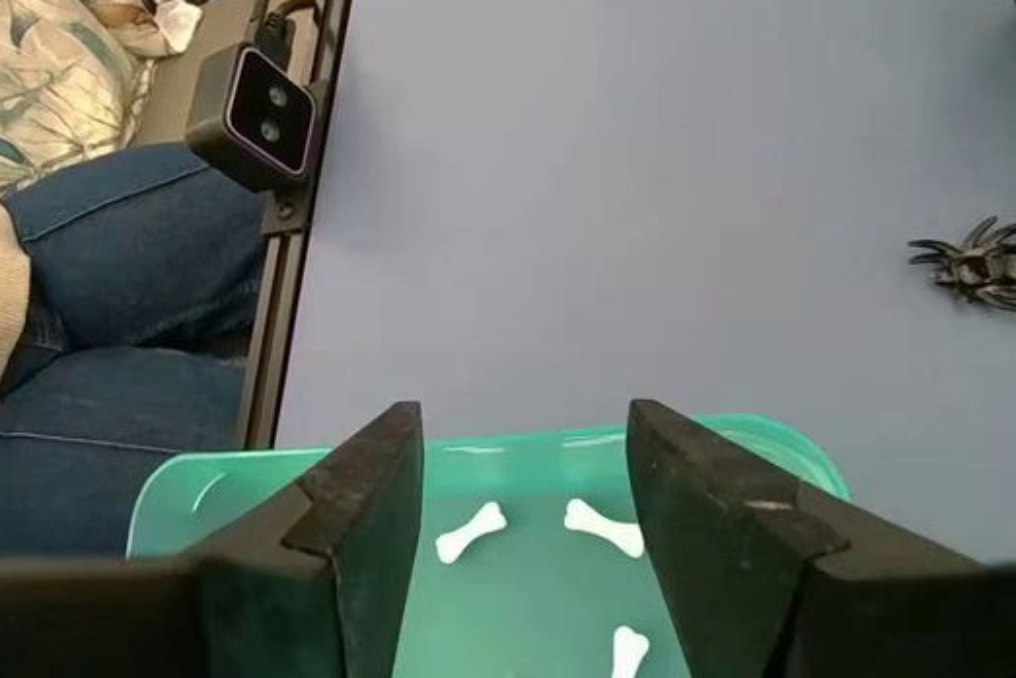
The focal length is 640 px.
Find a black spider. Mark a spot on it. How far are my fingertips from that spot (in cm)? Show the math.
Where the fingertips would meet: pixel (529, 435), depth ≈ 10.9 cm
Black spider: pixel (987, 267), depth ≈ 16.9 cm
Forward = object depth - fingertip depth = 16.9 - 10.9 = 6.0 cm
Right of the fingertips ≈ 13.0 cm
Down from the fingertips ≈ -3.4 cm
Distance = sqrt(forward^2 + right^2 + down^2) = sqrt(6.0^2 + 13.0^2 + (-3.4)^2) = 14.7 cm
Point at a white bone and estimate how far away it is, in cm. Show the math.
Position in the image: (485, 523)
Edges: (438, 554), (501, 511)
Apparent size = sqrt((501 - 438)^2 + (554 - 511)^2) = 76 px
Physical size ≈ 2.6 cm
Depth = focal length * physical size / apparent size = 640 * 2.6 / 76 = 21.9 cm
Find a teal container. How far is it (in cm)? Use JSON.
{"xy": [516, 612], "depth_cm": 19.7}
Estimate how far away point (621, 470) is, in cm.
19.0
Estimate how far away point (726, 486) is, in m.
0.07
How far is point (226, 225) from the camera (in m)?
0.46
